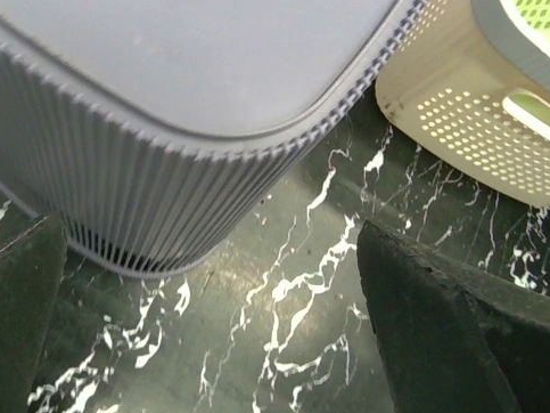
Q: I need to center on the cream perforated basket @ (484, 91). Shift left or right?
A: Right.
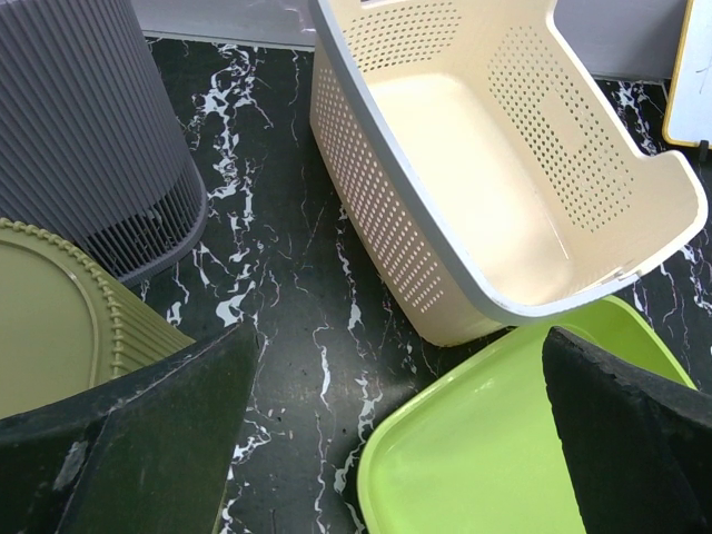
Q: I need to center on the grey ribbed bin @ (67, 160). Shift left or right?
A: Left.
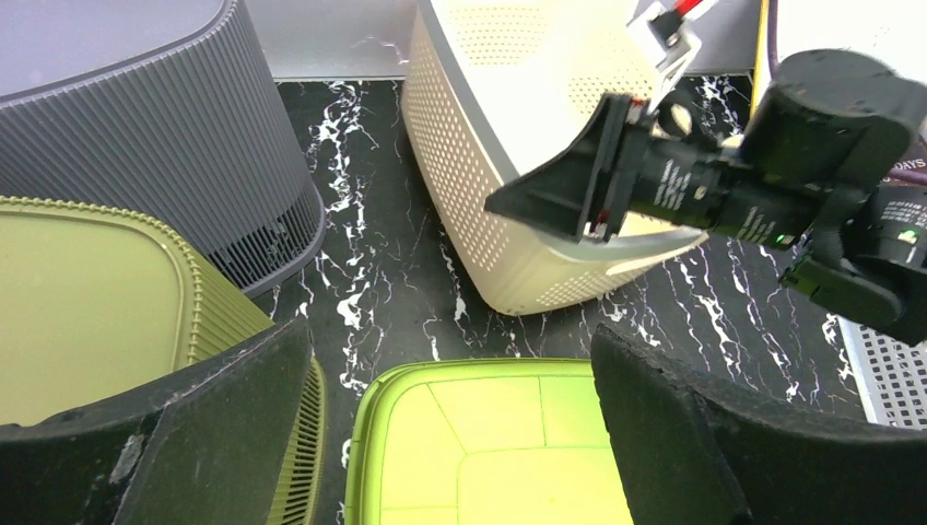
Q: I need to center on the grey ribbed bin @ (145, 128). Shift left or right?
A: Left.
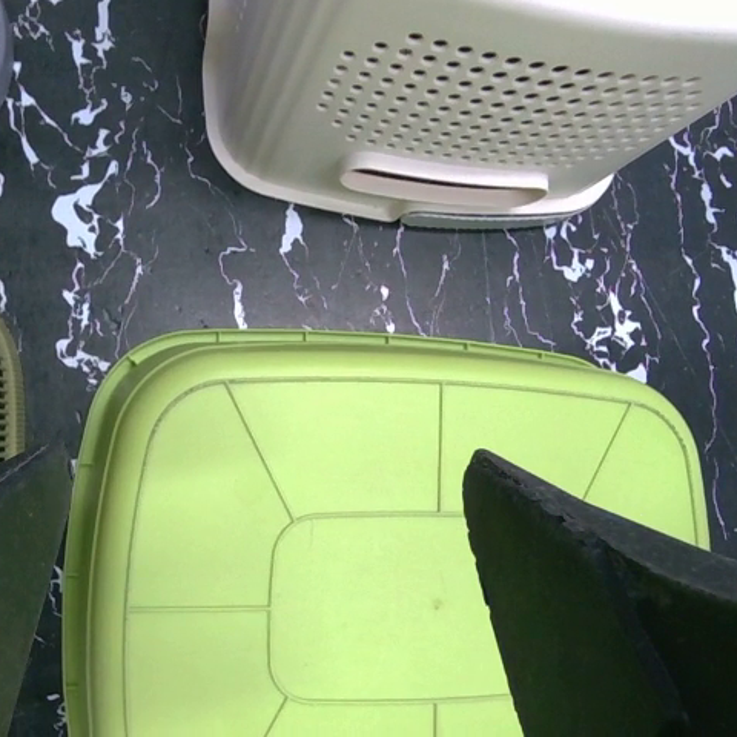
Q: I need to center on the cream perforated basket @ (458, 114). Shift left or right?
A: Right.
